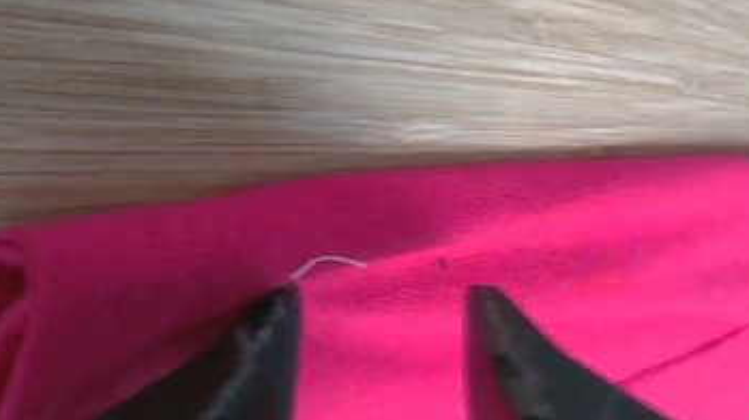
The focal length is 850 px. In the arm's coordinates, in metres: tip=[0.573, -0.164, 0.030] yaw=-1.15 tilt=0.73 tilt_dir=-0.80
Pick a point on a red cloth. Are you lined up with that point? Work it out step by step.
Red cloth: at (728, 286)
Going straight down, the gripper lands at: (355, 263)
Error right in the image ~ 0.155 m
Error up in the image ~ -0.097 m
Image right, in the arm's axes = (cos(yaw), sin(yaw)) = (cos(-1.15), sin(-1.15)) = (0.408, -0.913)
Image up, in the arm's axes = (-sin(yaw), cos(yaw)) = (0.913, 0.408)
Move = error right * image right + error up * image up = 0.155 * (0.408, -0.913) + (-0.097) * (0.913, 0.408) = (-0.025, -0.181) m
New position = tip + move = (0.573, -0.164) + (-0.025, -0.181) = (0.548, -0.345) m
Length of the move = sqrt((-0.025)**2 + (-0.181)**2) = 0.183 m
Lined up (within 0.02 m)? 0.183 >= 0.02, so no
